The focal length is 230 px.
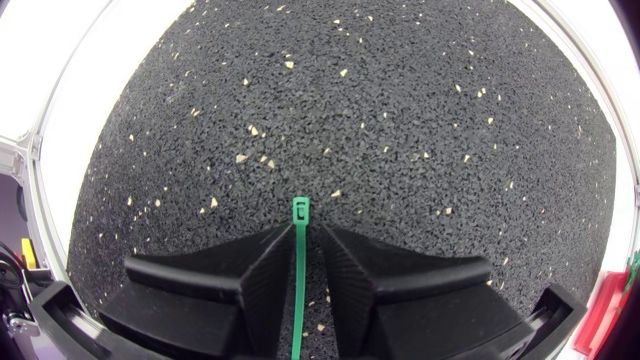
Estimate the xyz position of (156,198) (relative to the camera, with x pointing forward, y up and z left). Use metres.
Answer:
(0.135, -0.021, 0.110)

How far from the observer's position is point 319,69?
0.447ft

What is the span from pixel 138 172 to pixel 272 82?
4.90 inches

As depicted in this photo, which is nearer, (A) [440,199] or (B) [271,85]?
(A) [440,199]

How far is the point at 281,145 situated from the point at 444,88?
11.3cm

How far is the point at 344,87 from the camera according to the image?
13.2cm

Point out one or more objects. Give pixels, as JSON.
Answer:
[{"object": "green cable tie", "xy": [299, 216]}]

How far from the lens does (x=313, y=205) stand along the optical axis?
0.403 feet

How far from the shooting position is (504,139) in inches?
4.52

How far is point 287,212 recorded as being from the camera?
0.124m

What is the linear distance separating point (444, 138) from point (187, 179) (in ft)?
0.540

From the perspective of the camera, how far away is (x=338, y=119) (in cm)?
12.9

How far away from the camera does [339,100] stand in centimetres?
13.1

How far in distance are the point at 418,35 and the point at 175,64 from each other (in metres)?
0.196

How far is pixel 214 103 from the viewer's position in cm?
14.1

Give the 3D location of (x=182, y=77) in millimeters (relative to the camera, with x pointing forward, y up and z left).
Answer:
(149, 72, 102)

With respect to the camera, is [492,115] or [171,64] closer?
[492,115]

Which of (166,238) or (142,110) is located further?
(142,110)
